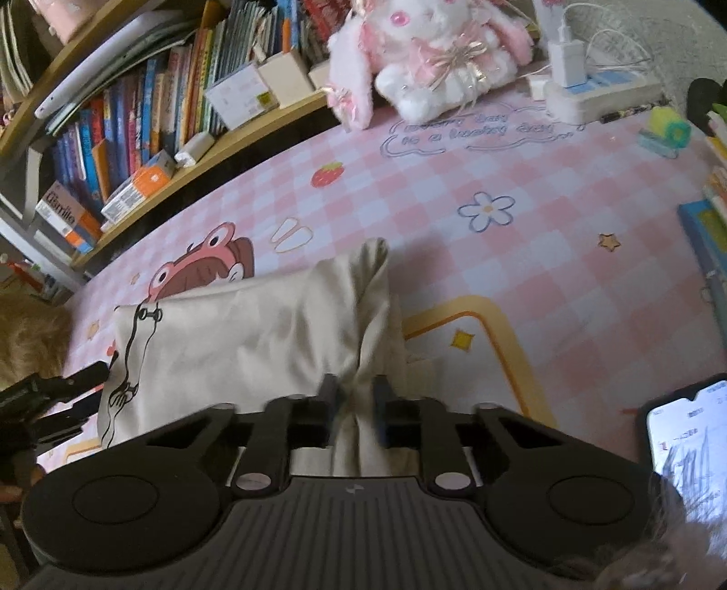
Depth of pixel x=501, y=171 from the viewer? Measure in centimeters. Depth: 24.6 centimeters.
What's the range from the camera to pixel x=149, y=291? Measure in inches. 14.6 inches or so.
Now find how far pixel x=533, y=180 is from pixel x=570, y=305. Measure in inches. Around 4.5 inches, point to point.
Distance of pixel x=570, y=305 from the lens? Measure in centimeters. Its depth is about 17.1 centimeters.
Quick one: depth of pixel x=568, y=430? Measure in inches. It's roughly 5.4 inches from the lens.
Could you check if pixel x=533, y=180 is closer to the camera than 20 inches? Yes
